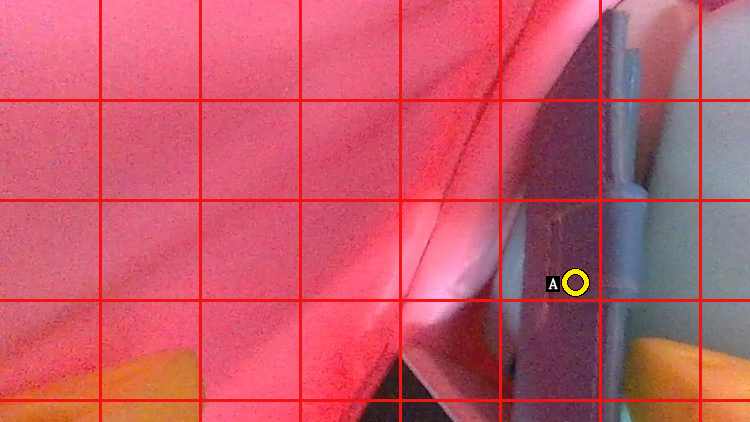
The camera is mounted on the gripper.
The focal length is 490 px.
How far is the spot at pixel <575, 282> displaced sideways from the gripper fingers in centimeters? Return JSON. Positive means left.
{"left_cm": -2.9}
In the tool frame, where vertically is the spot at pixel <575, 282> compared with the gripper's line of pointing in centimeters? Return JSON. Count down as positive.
{"down_cm": -1.8}
